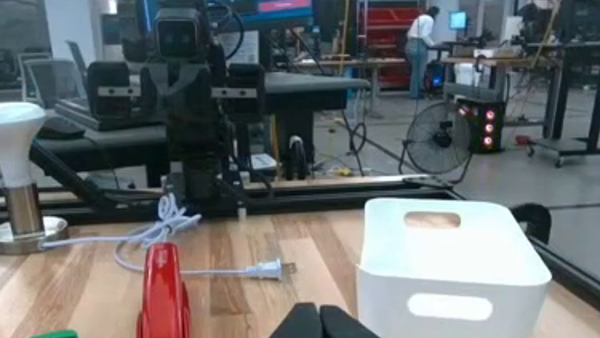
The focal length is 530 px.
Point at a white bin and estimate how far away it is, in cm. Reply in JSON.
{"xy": [452, 281], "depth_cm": 37.6}
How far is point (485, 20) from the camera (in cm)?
463.0
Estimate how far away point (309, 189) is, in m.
0.84
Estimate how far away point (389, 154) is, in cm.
397.6
